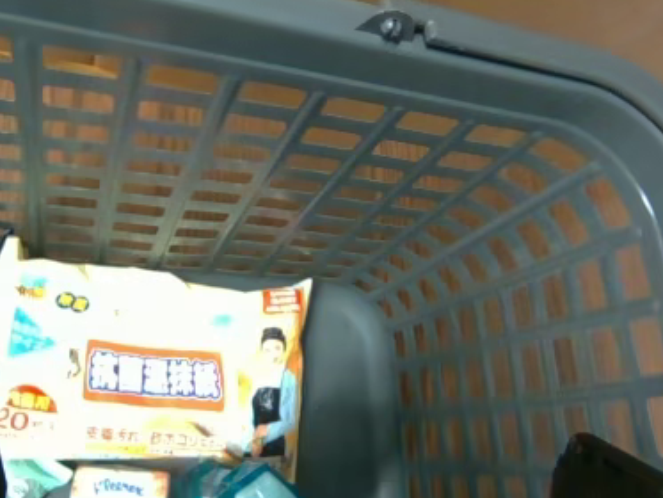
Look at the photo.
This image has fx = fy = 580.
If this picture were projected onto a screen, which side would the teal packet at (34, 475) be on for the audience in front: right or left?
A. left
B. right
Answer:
A.
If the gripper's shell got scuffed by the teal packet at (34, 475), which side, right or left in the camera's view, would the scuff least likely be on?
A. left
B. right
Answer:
B.
